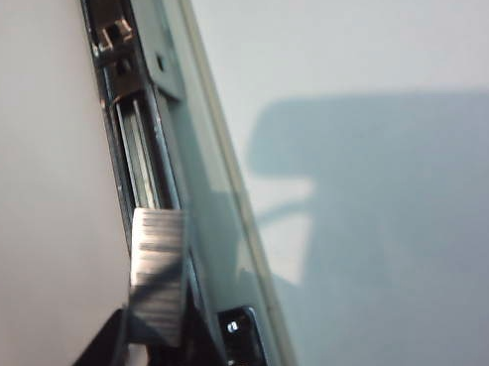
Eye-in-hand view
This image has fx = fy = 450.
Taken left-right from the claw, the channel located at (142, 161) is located 0.8 cm left.
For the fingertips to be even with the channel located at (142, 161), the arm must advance 4.3 cm.
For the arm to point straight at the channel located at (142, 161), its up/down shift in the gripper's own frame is 1.1 cm up.
